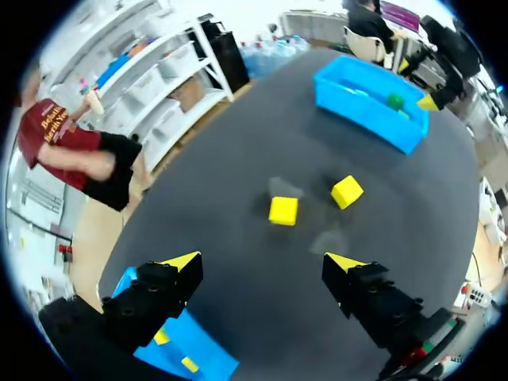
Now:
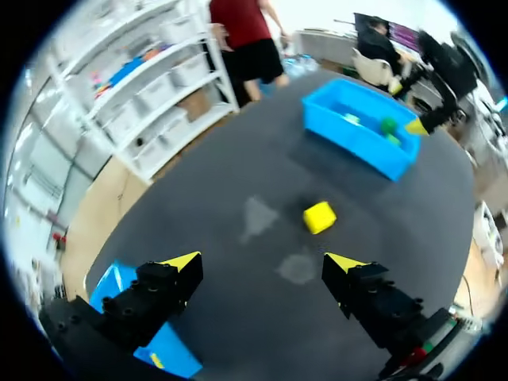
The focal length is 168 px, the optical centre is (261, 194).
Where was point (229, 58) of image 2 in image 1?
[219, 44]
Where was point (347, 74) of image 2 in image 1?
[342, 51]
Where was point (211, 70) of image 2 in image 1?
[200, 58]
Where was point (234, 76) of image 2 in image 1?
[224, 62]
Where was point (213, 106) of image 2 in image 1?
[207, 94]
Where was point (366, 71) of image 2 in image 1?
[359, 48]
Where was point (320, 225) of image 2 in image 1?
[349, 199]
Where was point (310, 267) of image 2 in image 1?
[343, 244]
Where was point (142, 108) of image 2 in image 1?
[133, 104]
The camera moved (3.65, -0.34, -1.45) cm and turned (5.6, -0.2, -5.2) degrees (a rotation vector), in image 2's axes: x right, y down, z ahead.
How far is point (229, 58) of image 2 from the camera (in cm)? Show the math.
In image 1: (219, 44)
Lens distortion: too large to triangulate
Depth ≈ 112.5 cm
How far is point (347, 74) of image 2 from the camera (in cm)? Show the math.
In image 1: (342, 51)
Lens distortion: too large to triangulate
Depth ≈ 149.0 cm
